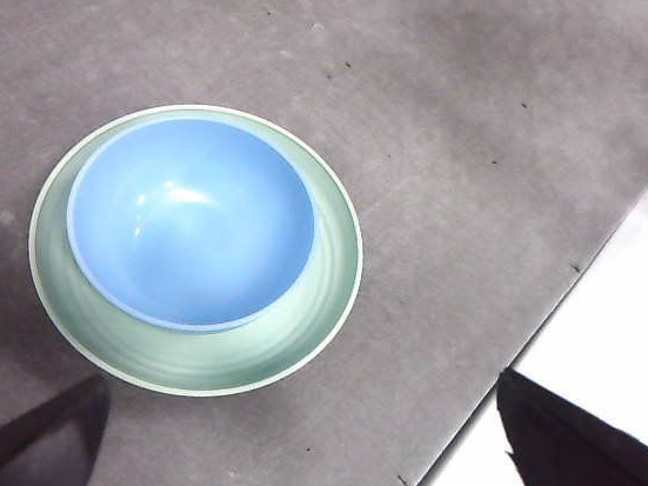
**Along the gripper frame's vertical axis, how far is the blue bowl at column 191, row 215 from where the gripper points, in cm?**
down: 2.6 centimeters

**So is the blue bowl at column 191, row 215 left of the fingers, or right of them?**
left

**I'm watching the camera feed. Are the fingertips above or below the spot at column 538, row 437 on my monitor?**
above

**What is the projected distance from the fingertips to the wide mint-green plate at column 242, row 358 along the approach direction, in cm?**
~15.5 centimeters

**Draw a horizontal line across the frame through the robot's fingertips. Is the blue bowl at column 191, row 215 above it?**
yes

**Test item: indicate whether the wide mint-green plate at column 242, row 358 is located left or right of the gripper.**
left

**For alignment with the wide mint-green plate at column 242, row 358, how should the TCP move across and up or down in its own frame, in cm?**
left: 3.6 centimeters and down: 8.6 centimeters

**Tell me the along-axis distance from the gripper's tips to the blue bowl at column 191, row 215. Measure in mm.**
~236 millimeters

